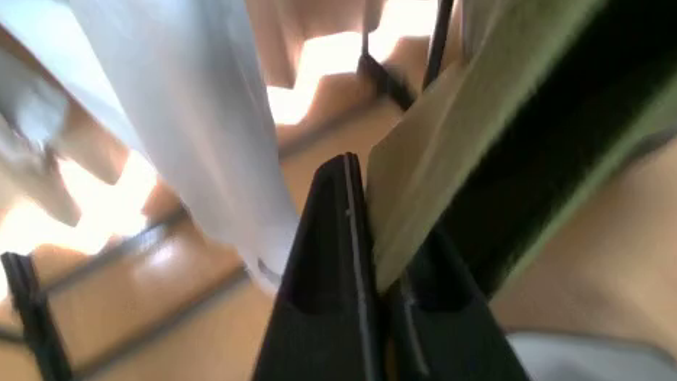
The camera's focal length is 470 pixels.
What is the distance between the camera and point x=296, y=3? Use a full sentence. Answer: Point x=296, y=3 is at a depth of 74.4 centimetres.
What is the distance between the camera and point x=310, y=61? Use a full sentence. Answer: Point x=310, y=61 is at a depth of 86.2 centimetres.
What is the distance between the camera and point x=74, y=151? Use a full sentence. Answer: Point x=74, y=151 is at a depth of 69.2 centimetres.
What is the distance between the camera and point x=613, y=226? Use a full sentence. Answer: Point x=613, y=226 is at a depth of 79.8 centimetres.
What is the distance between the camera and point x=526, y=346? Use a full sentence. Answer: Point x=526, y=346 is at a depth of 49.0 centimetres.
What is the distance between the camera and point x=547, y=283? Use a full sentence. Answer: Point x=547, y=283 is at a depth of 75.6 centimetres.
